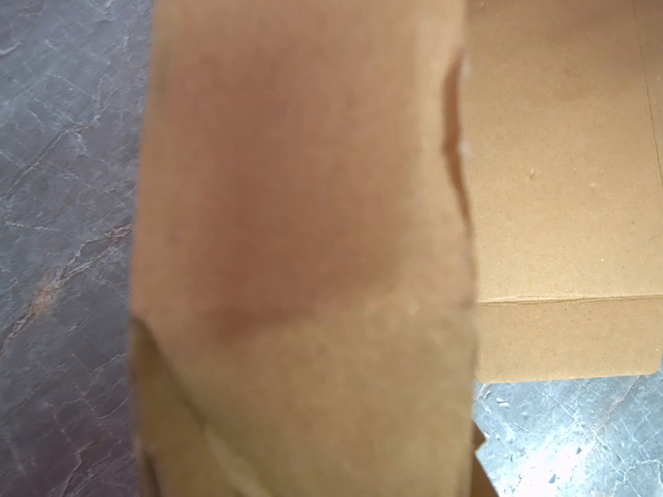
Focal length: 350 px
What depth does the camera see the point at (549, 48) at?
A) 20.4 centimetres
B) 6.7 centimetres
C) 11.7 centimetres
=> A) 20.4 centimetres
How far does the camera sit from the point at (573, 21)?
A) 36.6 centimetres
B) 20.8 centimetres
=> B) 20.8 centimetres
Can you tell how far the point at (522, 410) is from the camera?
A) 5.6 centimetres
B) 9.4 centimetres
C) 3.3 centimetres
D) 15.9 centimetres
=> D) 15.9 centimetres
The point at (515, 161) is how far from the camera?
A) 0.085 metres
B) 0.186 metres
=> B) 0.186 metres
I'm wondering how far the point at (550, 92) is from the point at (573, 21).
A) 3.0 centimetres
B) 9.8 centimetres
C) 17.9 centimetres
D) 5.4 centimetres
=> D) 5.4 centimetres
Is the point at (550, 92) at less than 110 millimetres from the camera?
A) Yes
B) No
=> B) No
